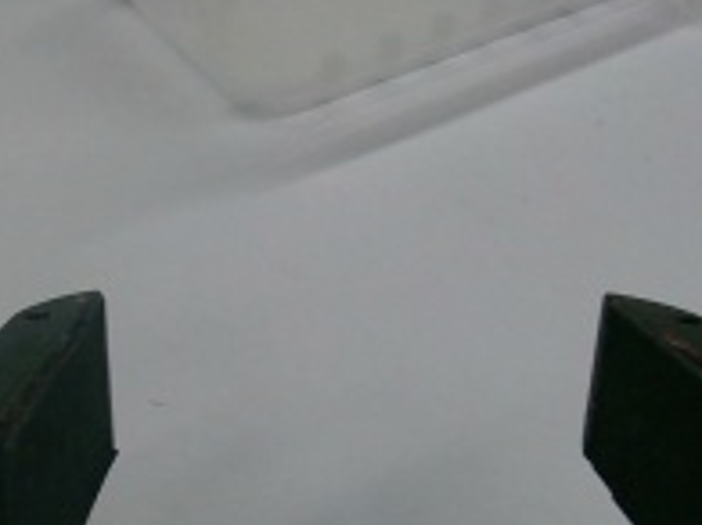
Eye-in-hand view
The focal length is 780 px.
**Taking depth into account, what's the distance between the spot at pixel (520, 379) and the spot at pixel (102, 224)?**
123 millimeters

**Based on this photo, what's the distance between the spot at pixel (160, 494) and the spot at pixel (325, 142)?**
134 millimeters

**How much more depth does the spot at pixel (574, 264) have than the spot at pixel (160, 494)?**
65 millimeters

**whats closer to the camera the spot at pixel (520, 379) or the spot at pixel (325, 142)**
the spot at pixel (520, 379)

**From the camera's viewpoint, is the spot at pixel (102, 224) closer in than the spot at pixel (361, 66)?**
yes

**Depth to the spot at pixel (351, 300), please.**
211 millimeters

